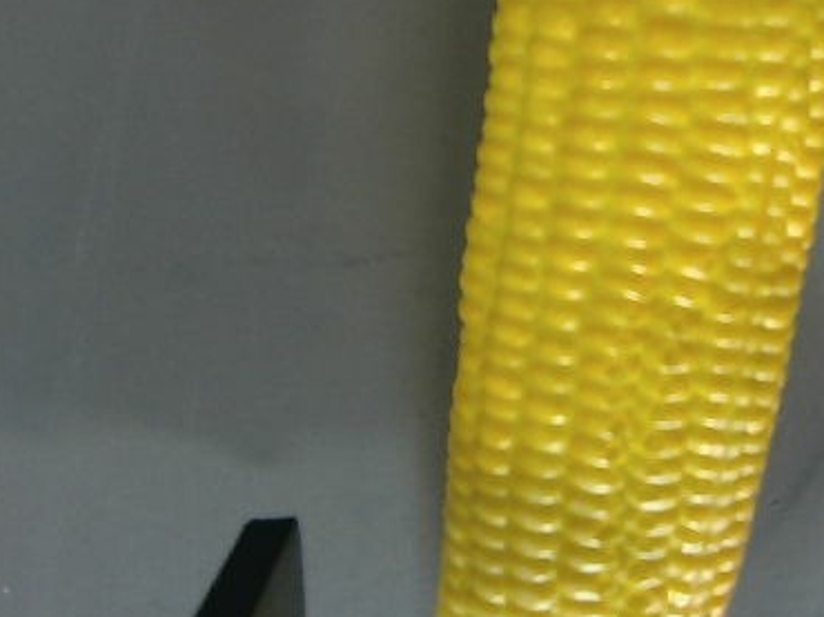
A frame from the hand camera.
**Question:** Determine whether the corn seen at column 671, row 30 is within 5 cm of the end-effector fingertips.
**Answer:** No

